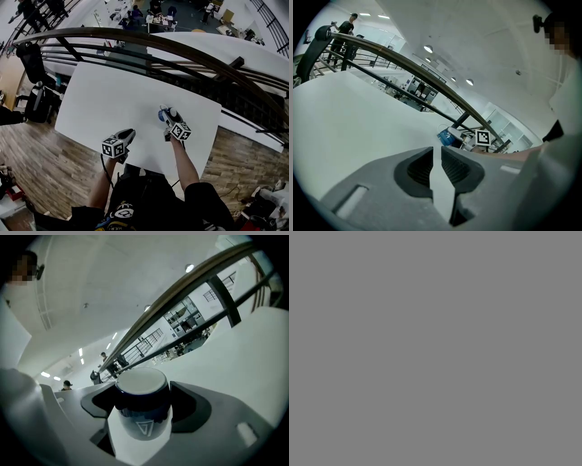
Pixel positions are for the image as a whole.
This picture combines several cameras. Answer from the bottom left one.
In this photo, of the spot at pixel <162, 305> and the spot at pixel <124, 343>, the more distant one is the spot at pixel <124, 343>.
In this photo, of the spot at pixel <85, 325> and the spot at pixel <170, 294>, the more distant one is the spot at pixel <85, 325>.
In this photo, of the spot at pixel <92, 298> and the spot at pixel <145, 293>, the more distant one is the spot at pixel <145, 293>.
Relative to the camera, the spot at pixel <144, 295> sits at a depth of 3.63 metres.
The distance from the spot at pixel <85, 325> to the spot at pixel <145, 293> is 3.72 metres.
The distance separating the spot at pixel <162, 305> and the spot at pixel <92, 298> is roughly 3.14 metres.
